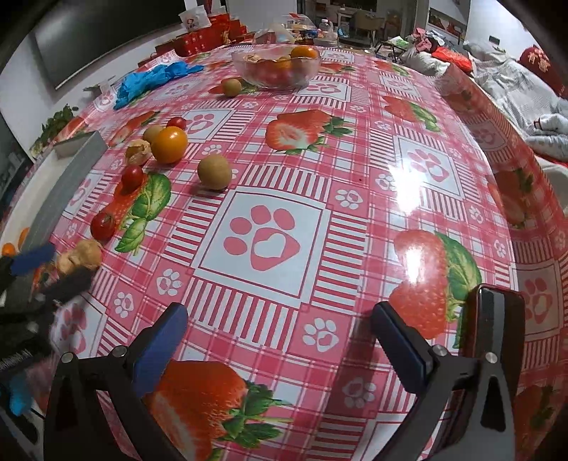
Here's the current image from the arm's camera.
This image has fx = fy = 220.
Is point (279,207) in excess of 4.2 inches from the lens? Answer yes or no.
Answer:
Yes
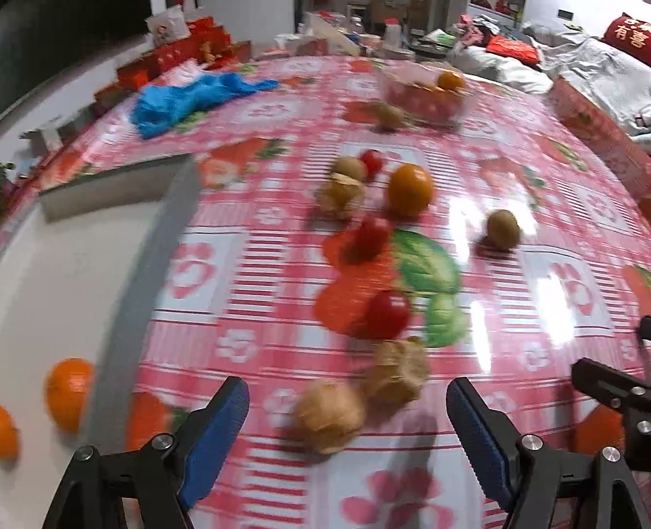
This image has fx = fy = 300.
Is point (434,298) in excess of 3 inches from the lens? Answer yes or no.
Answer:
Yes
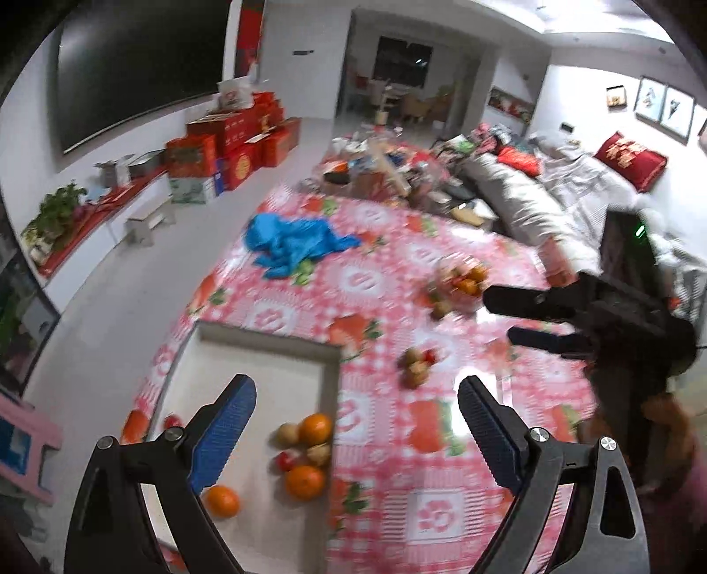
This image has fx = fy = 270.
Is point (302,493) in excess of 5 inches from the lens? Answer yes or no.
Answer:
Yes
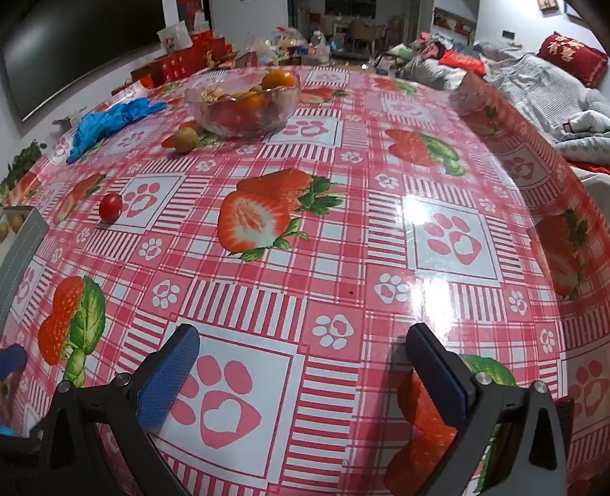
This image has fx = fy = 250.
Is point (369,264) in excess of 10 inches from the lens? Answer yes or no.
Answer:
No
